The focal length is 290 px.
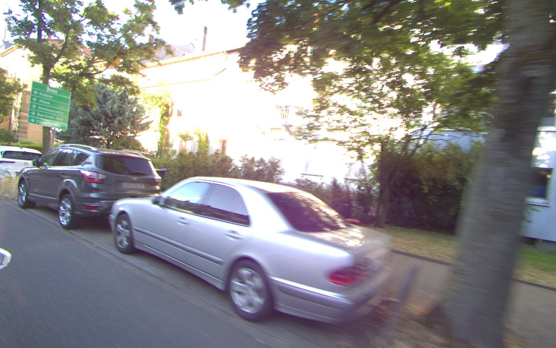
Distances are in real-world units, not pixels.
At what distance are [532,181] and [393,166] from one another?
738 cm

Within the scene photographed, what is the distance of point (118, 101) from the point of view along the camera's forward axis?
1674 centimetres

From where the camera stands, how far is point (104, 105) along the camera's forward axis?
16.4 metres

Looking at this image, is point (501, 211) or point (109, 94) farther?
point (109, 94)

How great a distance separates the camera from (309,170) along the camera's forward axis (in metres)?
17.1

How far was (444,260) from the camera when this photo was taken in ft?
22.0

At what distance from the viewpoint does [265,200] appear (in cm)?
329

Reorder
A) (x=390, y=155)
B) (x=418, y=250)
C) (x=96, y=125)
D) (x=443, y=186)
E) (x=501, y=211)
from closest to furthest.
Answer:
(x=501, y=211), (x=418, y=250), (x=390, y=155), (x=443, y=186), (x=96, y=125)

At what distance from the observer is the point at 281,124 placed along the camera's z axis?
17056 millimetres

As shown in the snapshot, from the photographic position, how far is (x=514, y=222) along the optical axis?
2.54 metres

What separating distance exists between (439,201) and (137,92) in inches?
496

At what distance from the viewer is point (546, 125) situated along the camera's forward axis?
252 centimetres

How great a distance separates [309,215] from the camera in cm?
349

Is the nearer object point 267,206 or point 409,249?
point 267,206

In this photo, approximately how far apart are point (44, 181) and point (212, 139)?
1571 cm

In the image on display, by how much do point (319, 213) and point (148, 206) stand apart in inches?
104

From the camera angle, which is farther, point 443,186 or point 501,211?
point 443,186

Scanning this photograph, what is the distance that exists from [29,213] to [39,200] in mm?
721

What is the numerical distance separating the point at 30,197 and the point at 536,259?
1319 cm

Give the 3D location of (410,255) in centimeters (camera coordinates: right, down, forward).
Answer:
(319, 171, 693)

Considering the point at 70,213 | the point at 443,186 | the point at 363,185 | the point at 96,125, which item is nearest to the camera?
the point at 70,213

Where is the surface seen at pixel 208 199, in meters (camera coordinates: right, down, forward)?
(-0.93, 0.22, 3.76)

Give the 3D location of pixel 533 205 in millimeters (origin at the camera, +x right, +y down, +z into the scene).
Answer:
(2271, 205, 2556)
